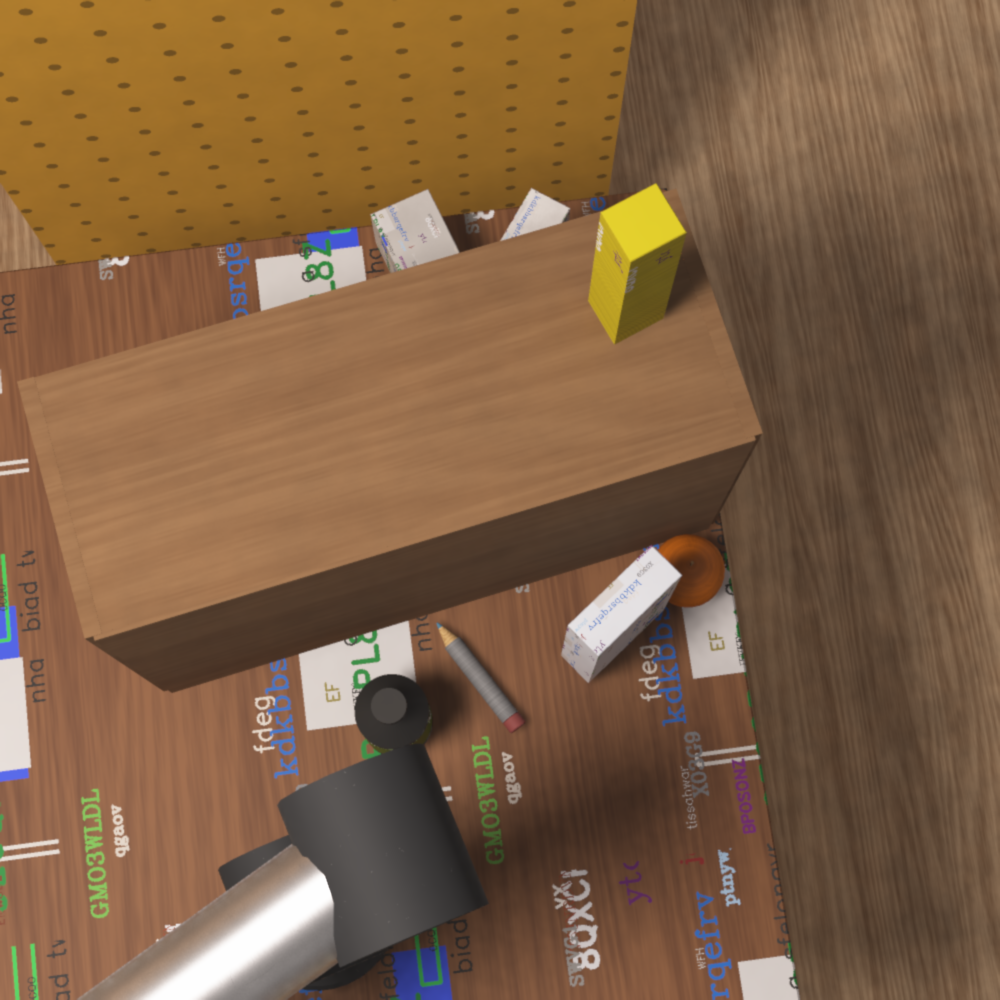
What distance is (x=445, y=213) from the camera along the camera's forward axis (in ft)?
7.92

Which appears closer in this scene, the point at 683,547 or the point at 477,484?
the point at 477,484

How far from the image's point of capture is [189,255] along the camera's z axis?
5.857 feet

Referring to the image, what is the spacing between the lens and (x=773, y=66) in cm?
269.9

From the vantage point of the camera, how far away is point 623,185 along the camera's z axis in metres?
2.66

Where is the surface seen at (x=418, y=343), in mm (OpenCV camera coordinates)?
(-63, -121, 1421)

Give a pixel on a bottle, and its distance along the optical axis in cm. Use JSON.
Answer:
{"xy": [393, 713], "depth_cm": 155.3}

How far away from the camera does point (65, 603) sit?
5.611ft

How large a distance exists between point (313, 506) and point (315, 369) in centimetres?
10.8

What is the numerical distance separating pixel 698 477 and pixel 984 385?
1241mm

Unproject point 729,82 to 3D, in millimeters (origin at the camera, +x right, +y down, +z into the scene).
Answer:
(335, -610, 2694)

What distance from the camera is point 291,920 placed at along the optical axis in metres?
1.17

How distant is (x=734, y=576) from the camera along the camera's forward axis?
2532 millimetres

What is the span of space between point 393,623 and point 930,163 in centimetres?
134.9

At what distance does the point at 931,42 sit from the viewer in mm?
2708

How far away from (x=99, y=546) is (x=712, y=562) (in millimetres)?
564

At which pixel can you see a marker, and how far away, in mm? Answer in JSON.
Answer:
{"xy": [481, 680], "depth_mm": 1676}

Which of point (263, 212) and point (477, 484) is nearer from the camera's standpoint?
point (477, 484)

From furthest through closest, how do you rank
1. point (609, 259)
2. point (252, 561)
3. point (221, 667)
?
point (221, 667), point (252, 561), point (609, 259)
